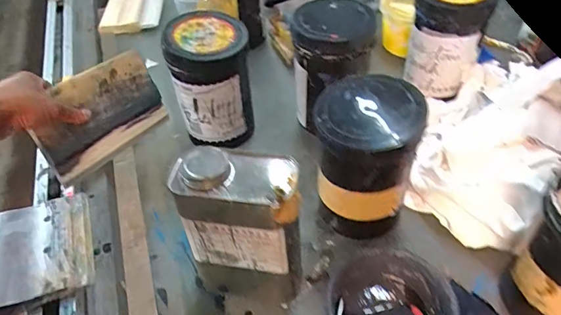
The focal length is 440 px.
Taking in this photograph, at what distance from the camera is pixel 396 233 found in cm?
53.5

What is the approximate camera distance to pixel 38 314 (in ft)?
1.49

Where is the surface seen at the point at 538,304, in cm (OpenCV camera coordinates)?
(23.8, 13.6, 40.3)

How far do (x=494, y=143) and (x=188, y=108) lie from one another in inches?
15.85

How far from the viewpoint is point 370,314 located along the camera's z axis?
0.43m

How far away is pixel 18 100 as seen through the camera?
1.427 feet

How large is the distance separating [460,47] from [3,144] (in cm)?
127.7

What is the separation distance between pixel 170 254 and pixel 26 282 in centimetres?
15.0

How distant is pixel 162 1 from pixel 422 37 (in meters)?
0.73

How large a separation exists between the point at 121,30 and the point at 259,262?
0.59 meters

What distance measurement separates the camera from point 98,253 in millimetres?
530

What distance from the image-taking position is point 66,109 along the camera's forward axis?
1.685 feet

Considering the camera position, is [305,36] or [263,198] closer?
[263,198]

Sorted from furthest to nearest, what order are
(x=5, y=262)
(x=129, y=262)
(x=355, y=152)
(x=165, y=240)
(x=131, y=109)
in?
1. (x=129, y=262)
2. (x=131, y=109)
3. (x=165, y=240)
4. (x=5, y=262)
5. (x=355, y=152)

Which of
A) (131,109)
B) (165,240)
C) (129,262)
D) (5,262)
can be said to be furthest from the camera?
(129,262)

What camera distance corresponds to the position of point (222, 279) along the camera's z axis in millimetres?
496

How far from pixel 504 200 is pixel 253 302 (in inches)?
11.51

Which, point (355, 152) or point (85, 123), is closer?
point (355, 152)

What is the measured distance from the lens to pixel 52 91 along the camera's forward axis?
1.697 feet

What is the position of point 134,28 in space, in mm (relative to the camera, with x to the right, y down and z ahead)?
(-282, -249, 843)

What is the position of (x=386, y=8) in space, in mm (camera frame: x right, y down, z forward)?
(189, -265, 778)

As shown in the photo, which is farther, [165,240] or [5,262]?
[165,240]

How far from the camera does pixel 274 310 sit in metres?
0.48
